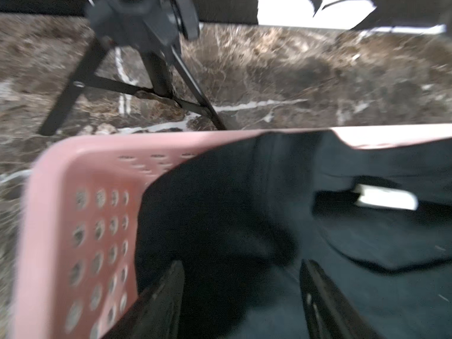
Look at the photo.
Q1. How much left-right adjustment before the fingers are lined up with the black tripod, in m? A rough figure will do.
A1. 0.05 meters to the left

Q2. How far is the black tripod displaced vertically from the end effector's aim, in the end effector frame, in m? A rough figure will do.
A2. 0.10 meters up

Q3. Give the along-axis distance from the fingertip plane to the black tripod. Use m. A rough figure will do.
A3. 0.05 meters

